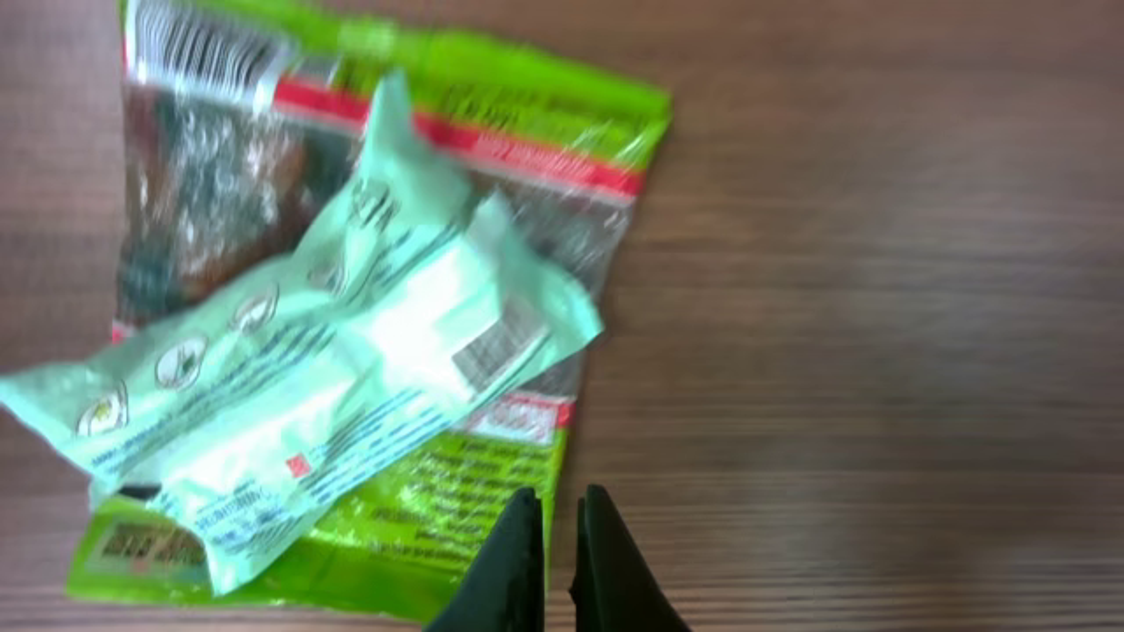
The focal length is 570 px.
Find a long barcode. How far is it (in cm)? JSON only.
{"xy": [482, 360], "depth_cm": 15.2}
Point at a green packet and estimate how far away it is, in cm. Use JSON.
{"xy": [259, 402], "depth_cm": 14.7}
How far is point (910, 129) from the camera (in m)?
0.18
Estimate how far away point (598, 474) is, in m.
0.19
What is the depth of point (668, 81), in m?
0.17
